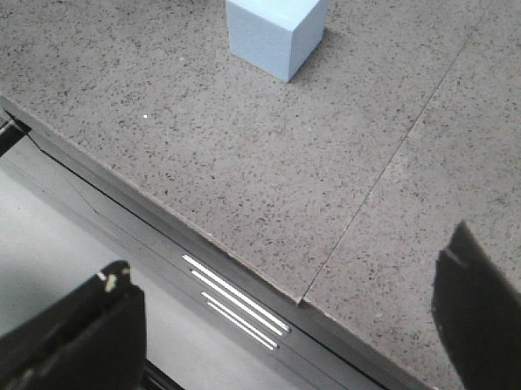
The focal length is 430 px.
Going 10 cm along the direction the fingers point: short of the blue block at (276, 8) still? Yep
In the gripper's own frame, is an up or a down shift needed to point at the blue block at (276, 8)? Up
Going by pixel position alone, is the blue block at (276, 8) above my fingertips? Yep
